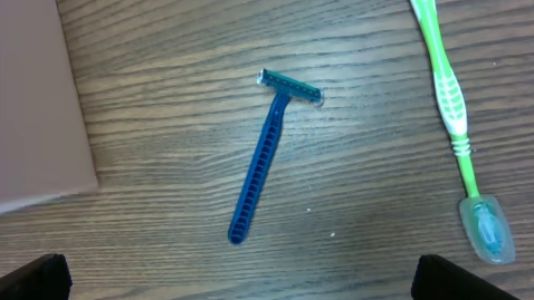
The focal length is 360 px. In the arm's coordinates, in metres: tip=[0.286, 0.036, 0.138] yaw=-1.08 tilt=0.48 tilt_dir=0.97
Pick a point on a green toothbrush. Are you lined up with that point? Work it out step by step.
Green toothbrush: at (446, 90)
Spot straight below the gripper: (290, 194)
Offset right in the image: about 0.089 m
Offset up in the image: about 0.065 m
Image right, in the arm's axes = (cos(yaw), sin(yaw)) = (cos(-1.08), sin(-1.08)) = (0.471, -0.882)
Image up, in the arm's axes = (-sin(yaw), cos(yaw)) = (0.882, 0.471)
Move = offset right * image right + offset up * image up = 0.089 * (0.471, -0.882) + 0.065 * (0.882, 0.471) = (0.099, -0.048) m
New position = tip + move = (0.286, 0.036) + (0.099, -0.048) = (0.385, -0.012) m
Length of the move = sqrt(0.099^2 + (-0.048)^2) = 0.110 m
Lined up (within 0.02 m)? 0.110 >= 0.02, so no
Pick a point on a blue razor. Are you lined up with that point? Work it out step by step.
Blue razor: at (261, 162)
Spot straight below the gripper: (290, 194)
Offset right in the image: about -0.019 m
Offset up in the image: about 0.022 m
Image right, in the arm's axes = (cos(yaw), sin(yaw)) = (cos(-1.08), sin(-1.08)) = (0.471, -0.882)
Image up, in the arm's axes = (-sin(yaw), cos(yaw)) = (0.882, 0.471)
Move = offset right * image right + offset up * image up = -0.019 * (0.471, -0.882) + 0.022 * (0.882, 0.471) = (0.010, 0.027) m
New position = tip + move = (0.286, 0.036) + (0.010, 0.027) = (0.296, 0.063) m
Length of the move = sqrt(0.010^2 + 0.027^2) = 0.029 m
Lined up (within 0.02 m)? 0.029 >= 0.02, so no
